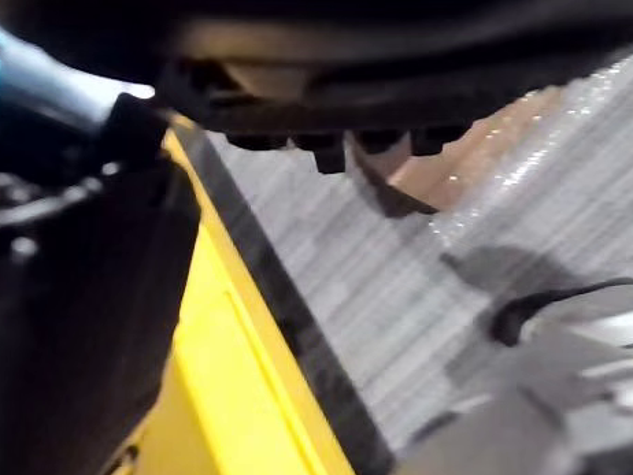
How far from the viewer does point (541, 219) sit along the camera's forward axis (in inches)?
23.90

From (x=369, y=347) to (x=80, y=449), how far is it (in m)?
0.71

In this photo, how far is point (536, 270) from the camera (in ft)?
2.00

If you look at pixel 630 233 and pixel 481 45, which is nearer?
pixel 481 45

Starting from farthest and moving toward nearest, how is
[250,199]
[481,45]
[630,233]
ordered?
[250,199]
[630,233]
[481,45]

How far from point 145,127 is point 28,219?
0.02m

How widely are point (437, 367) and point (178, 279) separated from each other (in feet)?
2.21

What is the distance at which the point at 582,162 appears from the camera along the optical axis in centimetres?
58.4

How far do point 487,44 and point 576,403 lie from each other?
0.11 meters

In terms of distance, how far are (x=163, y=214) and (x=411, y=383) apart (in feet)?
2.32

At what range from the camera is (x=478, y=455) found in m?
0.12

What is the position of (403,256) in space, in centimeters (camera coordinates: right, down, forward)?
(14.9, 3.4, 71.8)

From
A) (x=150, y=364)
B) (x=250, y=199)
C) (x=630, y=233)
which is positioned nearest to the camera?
(x=150, y=364)

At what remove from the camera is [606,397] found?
11.4 centimetres

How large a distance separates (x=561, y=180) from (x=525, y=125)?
96mm

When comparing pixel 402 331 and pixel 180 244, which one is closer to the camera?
pixel 180 244

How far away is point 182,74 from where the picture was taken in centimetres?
5.5

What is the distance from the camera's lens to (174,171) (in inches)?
2.63

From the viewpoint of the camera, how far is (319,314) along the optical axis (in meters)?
0.80

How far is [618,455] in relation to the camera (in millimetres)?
99

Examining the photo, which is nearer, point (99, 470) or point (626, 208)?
point (99, 470)

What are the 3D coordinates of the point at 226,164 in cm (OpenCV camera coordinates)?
(-20.9, -16.7, 95.1)

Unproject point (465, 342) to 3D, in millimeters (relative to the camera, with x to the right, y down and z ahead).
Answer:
(231, 164, 658)
